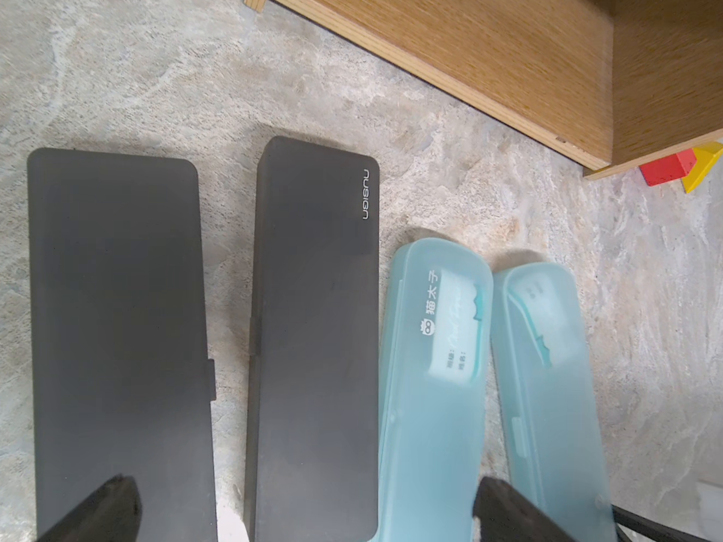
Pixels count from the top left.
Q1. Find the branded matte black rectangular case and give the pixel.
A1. (313, 338)

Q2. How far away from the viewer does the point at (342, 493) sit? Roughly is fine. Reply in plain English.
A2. I'd estimate 18 cm.

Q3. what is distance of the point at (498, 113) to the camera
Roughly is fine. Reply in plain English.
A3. Approximately 29 cm.

